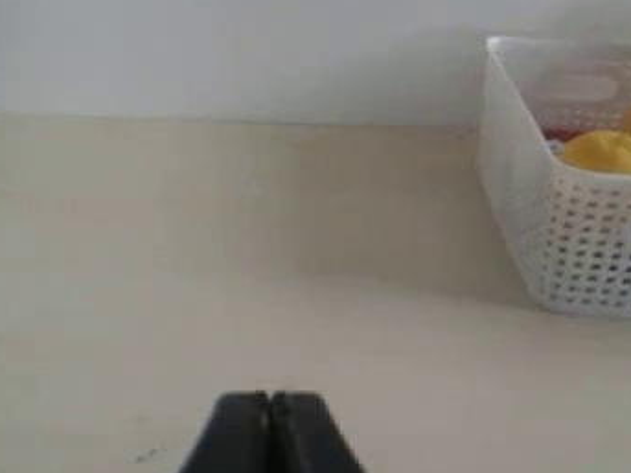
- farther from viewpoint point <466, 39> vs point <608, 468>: Point <466, 39>
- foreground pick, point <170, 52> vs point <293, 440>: Point <293, 440>
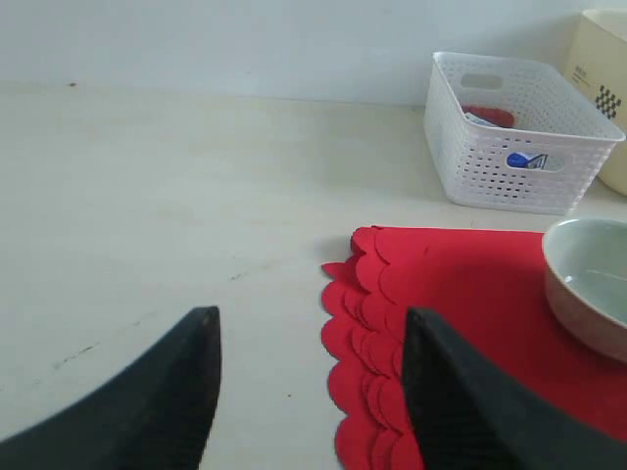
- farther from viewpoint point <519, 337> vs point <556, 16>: Point <556, 16>
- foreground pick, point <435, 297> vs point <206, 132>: Point <435, 297>
